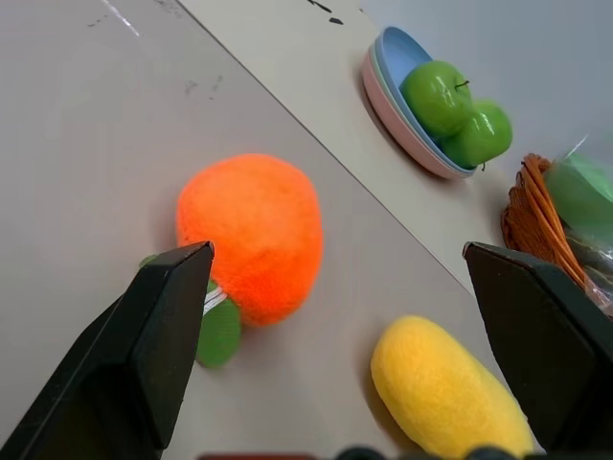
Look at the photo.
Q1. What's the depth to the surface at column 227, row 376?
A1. 150 mm

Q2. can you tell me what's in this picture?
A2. a gripper's two black fingers are over a greyish surface with an orange plush toy and a yellow plush toy, with green apples in stacked bowls and a wicker basket further back.

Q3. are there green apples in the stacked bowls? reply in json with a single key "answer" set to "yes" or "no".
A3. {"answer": "yes"}

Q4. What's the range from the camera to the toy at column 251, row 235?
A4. 147 mm

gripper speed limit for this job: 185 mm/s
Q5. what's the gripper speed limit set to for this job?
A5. the gripper speed limit is 185 mm/s.

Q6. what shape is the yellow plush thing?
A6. it's a rounded oblong.

